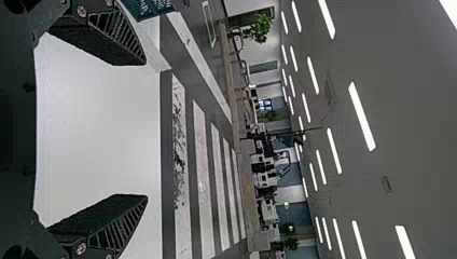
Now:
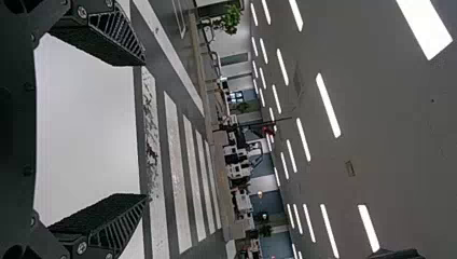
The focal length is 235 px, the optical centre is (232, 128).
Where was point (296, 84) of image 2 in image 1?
[327, 93]
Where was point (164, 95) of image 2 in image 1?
[193, 104]
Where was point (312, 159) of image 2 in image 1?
[343, 171]
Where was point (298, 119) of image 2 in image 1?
[328, 129]
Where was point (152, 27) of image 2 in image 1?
[184, 38]
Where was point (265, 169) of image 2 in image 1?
[293, 179]
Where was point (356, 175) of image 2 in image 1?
[392, 192]
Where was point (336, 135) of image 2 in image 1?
[371, 148]
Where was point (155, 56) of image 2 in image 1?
[186, 66]
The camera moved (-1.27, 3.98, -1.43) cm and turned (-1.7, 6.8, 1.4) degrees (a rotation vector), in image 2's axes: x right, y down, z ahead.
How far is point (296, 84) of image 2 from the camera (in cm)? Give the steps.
Match in image 1: (327, 93)
Lens distortion: small
With the camera's turn undone = (327, 93) rotated by (1.7, -6.8, -1.4) degrees = (295, 85)
Disparity in x = 295 - 296 = -1 px, too small to triangulate
Depth by eye: about 632.0 cm
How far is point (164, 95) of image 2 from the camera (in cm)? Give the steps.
Match in image 1: (193, 104)
Lens distortion: small
With the camera's turn undone = (193, 104) rotated by (1.7, -6.8, -1.4) degrees = (163, 98)
Disparity in y = 98 - 95 = 3 px, too small to triangulate
Depth by eye: about 349.8 cm
